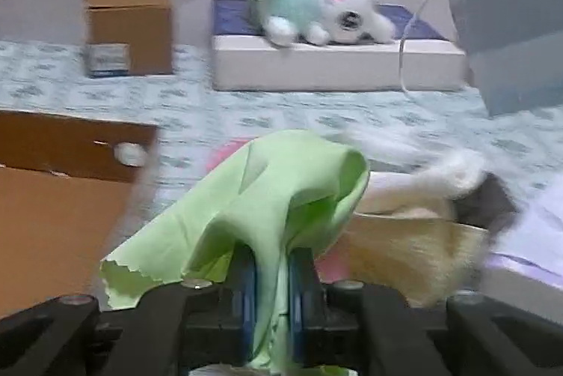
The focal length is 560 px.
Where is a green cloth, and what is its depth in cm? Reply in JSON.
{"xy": [288, 191], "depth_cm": 13.3}
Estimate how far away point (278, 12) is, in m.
0.745
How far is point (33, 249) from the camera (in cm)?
42.1
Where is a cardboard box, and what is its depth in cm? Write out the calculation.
Position in the image: (130, 22)
Opposite edges: (87, 28), (172, 28)
Span in pixels = 172 - 87 = 85 px
Real span: about 11.8 cm
Distance from the camera = focal length * real span / span in pixels = 560 * 11.8 / 85 = 77.7 cm
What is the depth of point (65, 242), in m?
0.436
